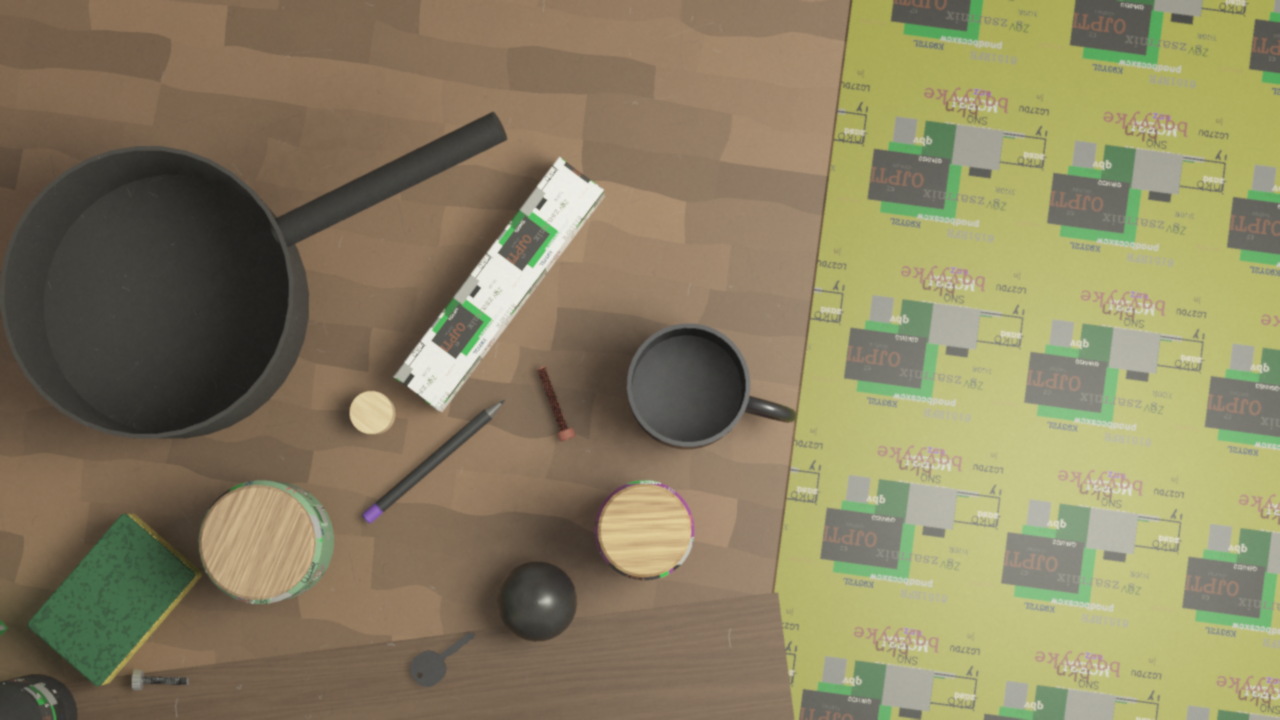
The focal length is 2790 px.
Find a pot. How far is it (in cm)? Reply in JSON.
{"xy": [177, 283], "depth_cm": 200.8}
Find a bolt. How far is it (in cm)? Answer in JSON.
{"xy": [142, 680], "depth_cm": 198.6}
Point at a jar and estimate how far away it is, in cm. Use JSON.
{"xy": [644, 530], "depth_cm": 186.9}
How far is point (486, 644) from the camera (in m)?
2.00
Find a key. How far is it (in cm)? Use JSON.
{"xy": [434, 663], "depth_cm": 199.2}
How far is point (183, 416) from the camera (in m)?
2.00
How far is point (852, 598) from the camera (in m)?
2.93
